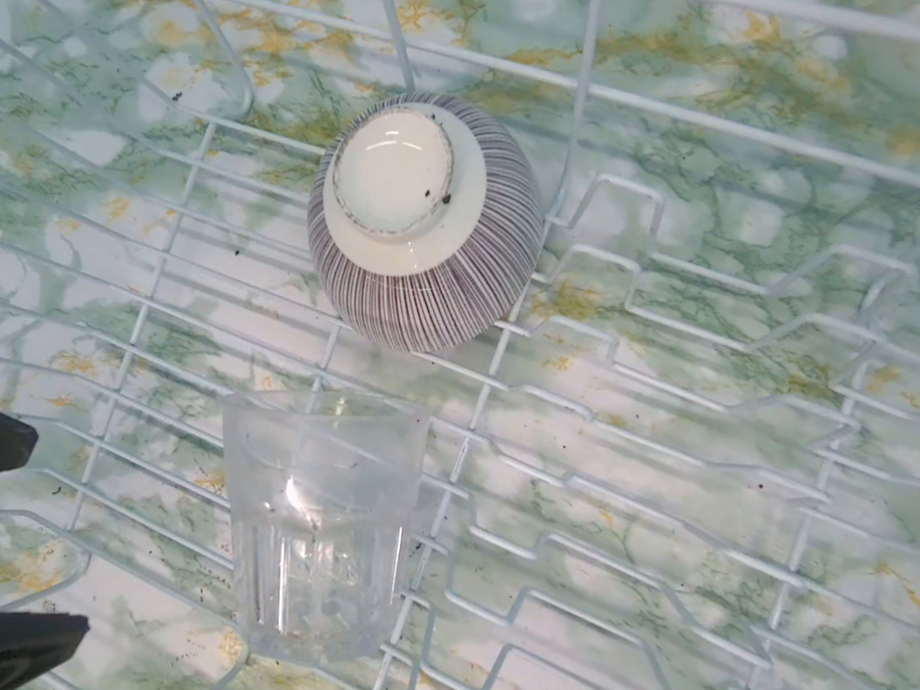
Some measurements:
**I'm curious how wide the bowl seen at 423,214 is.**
100 millimeters.

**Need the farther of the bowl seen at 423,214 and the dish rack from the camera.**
The dish rack.

